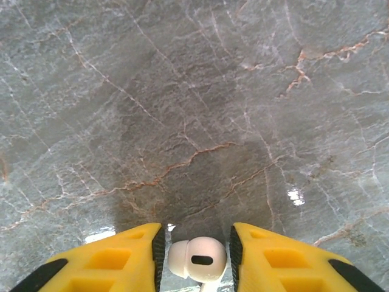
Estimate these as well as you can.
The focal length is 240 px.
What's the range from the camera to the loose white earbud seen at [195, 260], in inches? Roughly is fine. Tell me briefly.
3 in from the camera.
